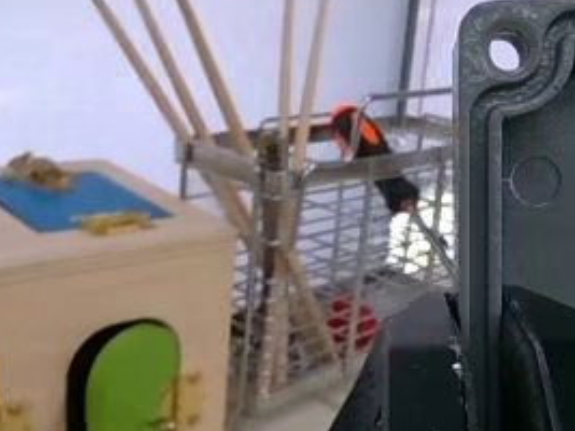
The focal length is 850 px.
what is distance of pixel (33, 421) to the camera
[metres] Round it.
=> 0.29 metres
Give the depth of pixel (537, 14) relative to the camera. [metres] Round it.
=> 0.08 metres
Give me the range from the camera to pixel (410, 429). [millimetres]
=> 68 millimetres
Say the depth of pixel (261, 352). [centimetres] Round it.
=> 39 centimetres
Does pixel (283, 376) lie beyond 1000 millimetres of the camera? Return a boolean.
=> false
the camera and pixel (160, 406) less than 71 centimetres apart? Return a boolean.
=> true
